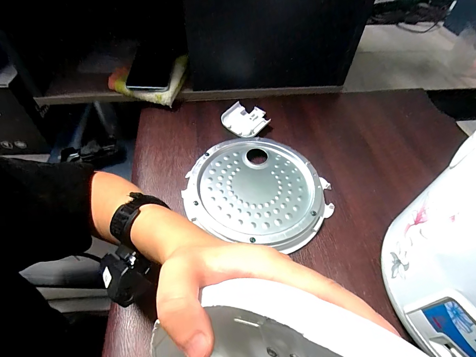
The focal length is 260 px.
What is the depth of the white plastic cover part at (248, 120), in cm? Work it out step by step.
Edges: (231, 132), (257, 107)
Real size: about 6.6 cm
Size in the image = sqrt((257 - 231)^2 + (132 - 107)^2) = 36 px
Depth = focal length * real size / size in the image = 260 * 6.6 / 36 = 47.7 cm
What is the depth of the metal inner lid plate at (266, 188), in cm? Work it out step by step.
Edges: (184, 206), (334, 206)
Real size: about 21.7 cm
Size in the image = 334 - 184 = 150 px
Depth = focal length * real size / size in the image = 260 * 21.7 / 150 = 37.6 cm
